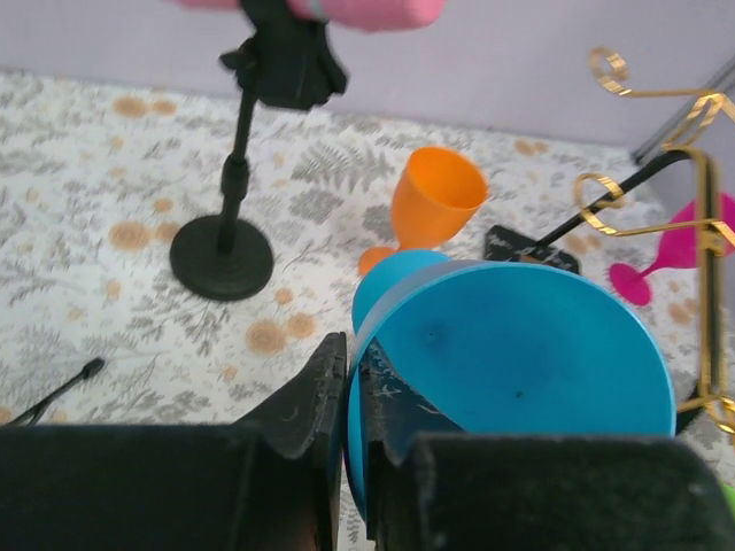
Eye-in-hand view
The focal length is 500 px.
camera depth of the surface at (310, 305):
21.3 inches
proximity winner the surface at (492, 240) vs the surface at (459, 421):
the surface at (459, 421)
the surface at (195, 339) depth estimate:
18.8 inches
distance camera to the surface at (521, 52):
28.4 inches
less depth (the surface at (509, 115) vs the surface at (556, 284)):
the surface at (556, 284)
